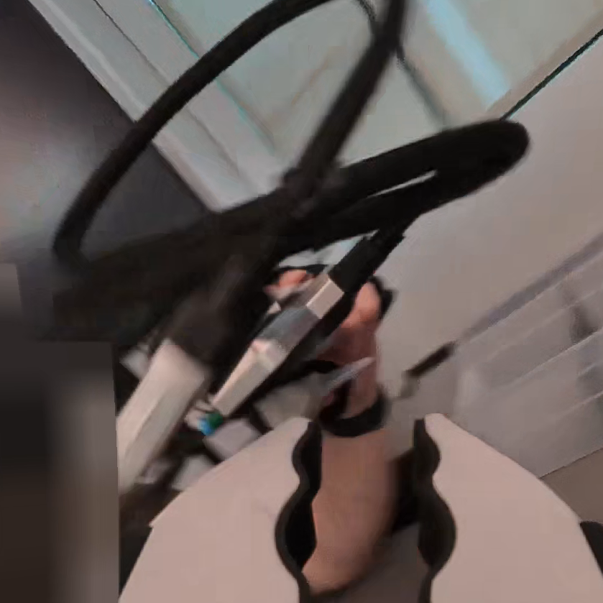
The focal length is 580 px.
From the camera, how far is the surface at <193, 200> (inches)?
Depth: 66.3 inches.
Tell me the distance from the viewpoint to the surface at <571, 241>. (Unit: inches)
Estimated at 113.9 inches.
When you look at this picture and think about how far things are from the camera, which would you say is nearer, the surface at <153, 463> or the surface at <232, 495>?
The closer one is the surface at <232, 495>.
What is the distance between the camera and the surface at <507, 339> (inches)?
The surface at <507, 339> sits about 25.2 inches away.
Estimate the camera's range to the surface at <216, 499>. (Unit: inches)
It's 3.8 inches away.
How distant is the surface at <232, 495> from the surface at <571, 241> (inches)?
About 122.8 inches apart.
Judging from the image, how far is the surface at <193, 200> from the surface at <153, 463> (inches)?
About 58.3 inches, straight-line.
